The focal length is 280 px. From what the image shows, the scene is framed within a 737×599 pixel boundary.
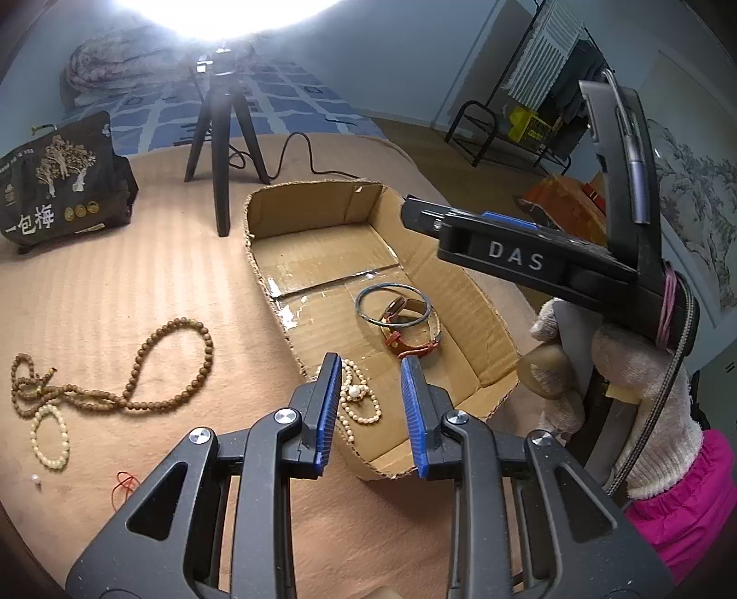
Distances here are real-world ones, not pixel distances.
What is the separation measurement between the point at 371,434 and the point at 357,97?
1825mm

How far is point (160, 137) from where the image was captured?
38.1 centimetres

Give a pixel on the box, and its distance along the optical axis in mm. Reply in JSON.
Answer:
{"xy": [493, 323], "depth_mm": 246}

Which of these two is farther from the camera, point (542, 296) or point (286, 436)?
point (542, 296)

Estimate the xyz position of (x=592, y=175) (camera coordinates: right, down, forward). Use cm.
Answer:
(234.5, -121.2, 211.4)

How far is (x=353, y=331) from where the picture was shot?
256 millimetres

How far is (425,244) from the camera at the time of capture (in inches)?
11.63

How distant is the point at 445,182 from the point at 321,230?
1180 mm

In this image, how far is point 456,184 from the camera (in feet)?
4.415

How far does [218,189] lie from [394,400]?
275 millimetres

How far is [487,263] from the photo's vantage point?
3.98 inches

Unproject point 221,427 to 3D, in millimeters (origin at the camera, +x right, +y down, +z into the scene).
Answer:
(-110, 102, 173)

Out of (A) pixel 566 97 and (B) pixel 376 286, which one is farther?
(A) pixel 566 97

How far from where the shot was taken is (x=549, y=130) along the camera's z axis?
5.515ft

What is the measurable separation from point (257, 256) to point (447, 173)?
54.68 inches

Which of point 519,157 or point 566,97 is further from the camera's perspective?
point 519,157

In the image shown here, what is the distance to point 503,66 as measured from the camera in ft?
4.979

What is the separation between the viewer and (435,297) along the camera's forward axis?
29.6 cm
